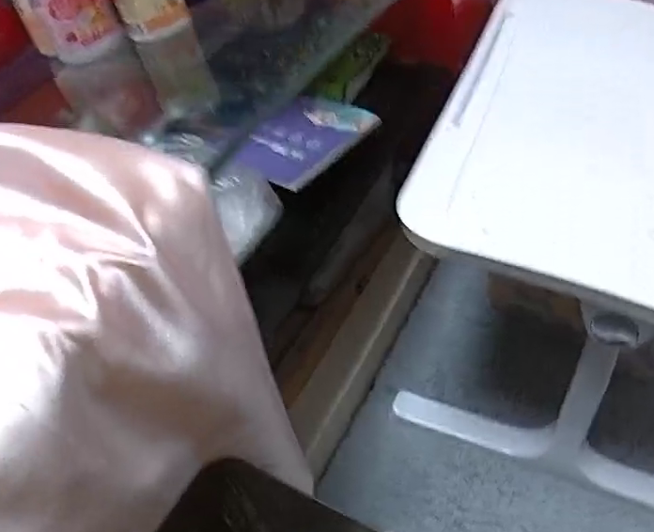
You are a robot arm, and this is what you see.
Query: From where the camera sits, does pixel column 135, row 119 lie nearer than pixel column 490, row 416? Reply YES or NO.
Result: YES
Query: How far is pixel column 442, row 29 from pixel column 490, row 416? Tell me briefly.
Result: Roughly 17.2 inches.
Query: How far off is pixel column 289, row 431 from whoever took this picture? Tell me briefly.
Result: 15.0 inches from the camera.
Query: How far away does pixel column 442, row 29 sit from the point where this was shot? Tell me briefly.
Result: Looks like 25.0 inches.
